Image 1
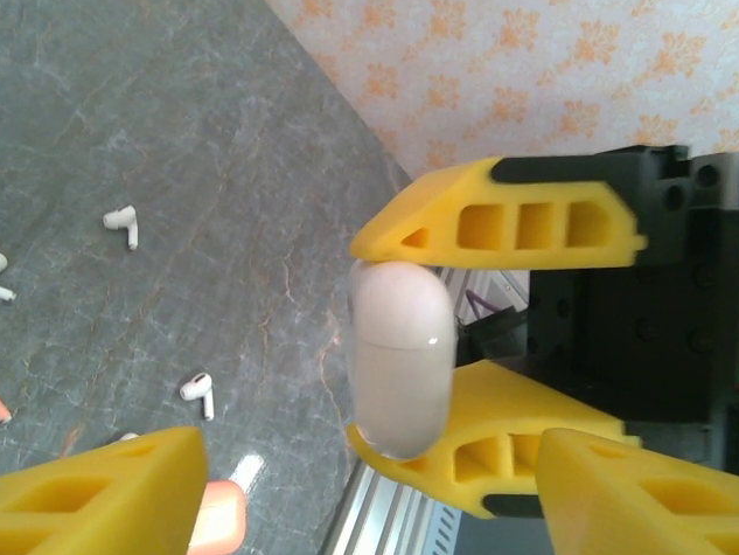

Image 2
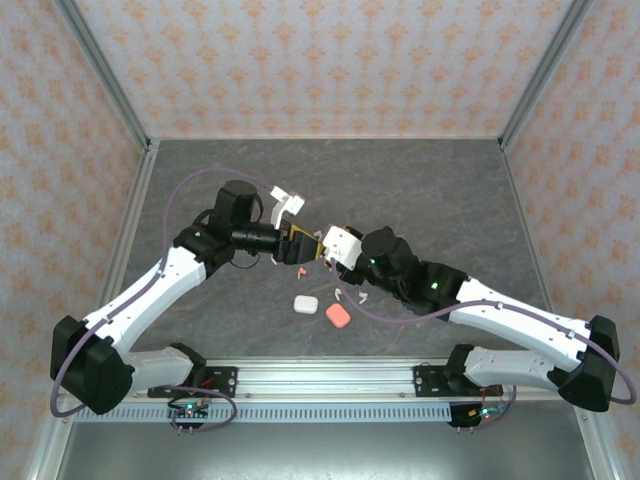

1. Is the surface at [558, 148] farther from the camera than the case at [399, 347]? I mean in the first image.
yep
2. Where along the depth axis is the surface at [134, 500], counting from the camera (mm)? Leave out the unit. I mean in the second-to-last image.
66
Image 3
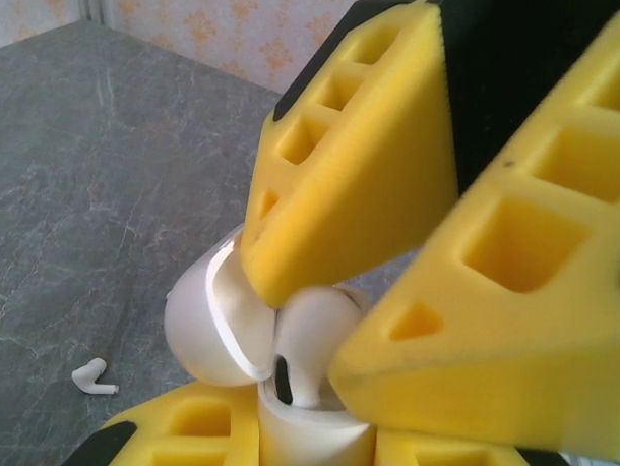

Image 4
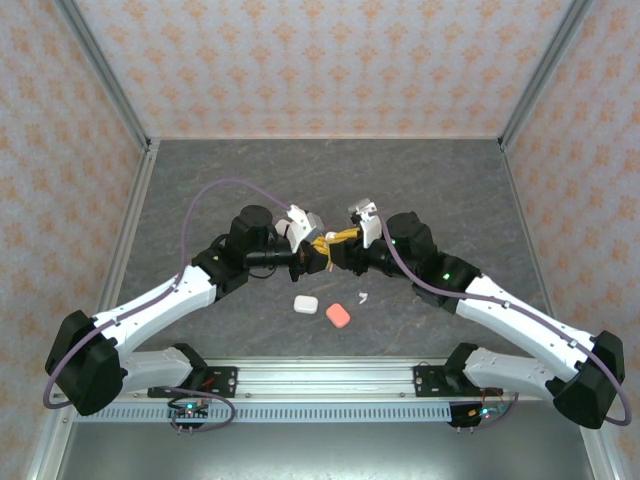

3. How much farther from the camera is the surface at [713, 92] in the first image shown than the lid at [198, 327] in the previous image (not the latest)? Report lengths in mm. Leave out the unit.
501
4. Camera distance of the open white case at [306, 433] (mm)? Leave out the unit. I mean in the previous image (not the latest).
58
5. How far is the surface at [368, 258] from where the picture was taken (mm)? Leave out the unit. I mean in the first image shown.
109
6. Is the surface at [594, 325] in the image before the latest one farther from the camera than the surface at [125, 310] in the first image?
nope
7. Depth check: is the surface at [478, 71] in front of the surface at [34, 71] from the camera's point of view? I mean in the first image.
nope
